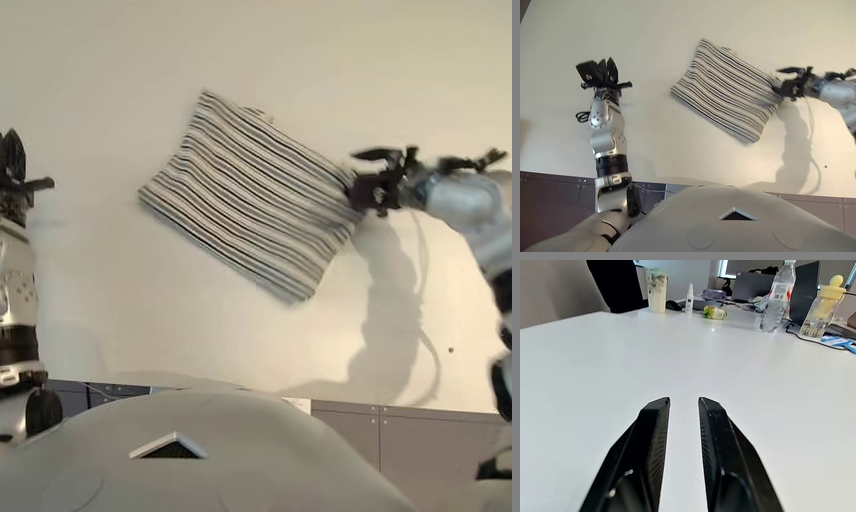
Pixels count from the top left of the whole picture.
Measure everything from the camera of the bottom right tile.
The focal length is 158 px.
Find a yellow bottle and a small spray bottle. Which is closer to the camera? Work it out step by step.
Yellow bottle: at (821, 305), depth ≈ 51.5 cm
Small spray bottle: at (689, 297), depth ≈ 68.2 cm
Compare the depths: 51.5 < 68.2
Answer: yellow bottle
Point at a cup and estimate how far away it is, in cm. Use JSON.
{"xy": [657, 291], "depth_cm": 60.0}
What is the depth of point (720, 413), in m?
0.072
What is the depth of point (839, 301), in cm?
49.9
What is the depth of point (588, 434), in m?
0.157
